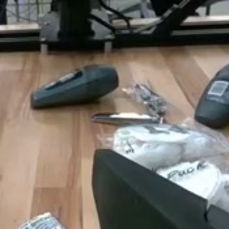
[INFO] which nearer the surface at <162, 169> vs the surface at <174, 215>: the surface at <174, 215>
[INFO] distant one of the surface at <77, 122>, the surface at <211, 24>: the surface at <211, 24>
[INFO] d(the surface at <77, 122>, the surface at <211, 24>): 409 mm
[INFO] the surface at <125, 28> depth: 743 mm
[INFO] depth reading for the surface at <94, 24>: 731 mm
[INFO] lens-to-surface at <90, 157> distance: 413 mm
